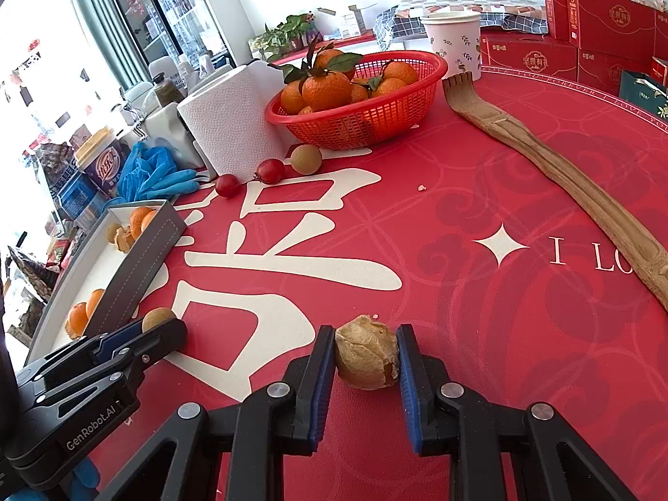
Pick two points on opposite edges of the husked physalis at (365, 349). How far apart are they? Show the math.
Real span ≈ 2.9 cm
Edges: (365, 314), (367, 390)
Span in pixels = √((367 − 365)² + (390 − 314)²) = 76 px
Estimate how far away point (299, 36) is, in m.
1.435
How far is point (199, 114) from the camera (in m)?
0.201
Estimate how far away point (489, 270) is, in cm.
13.8
